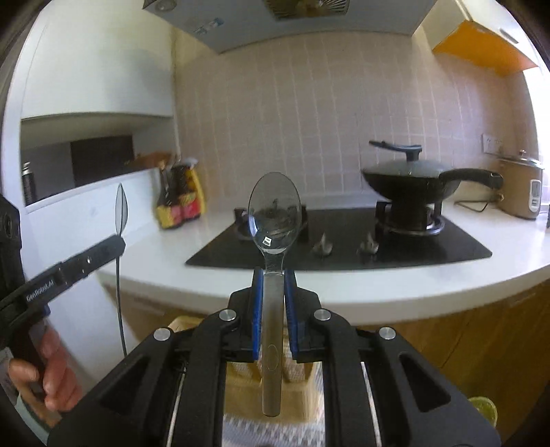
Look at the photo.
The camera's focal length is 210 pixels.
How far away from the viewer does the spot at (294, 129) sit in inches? Estimated at 30.9 inches.
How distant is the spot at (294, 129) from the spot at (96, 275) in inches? Roughly 35.3 inches in a straight line.
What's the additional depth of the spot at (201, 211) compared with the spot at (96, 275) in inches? About 17.0 inches further away.
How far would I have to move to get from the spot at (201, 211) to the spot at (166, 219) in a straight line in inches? roughly 7.6 inches
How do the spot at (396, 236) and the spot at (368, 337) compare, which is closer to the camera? Looks like the spot at (368, 337).
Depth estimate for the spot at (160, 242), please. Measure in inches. Roughly 25.3 inches.
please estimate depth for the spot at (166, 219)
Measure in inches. About 29.4 inches.
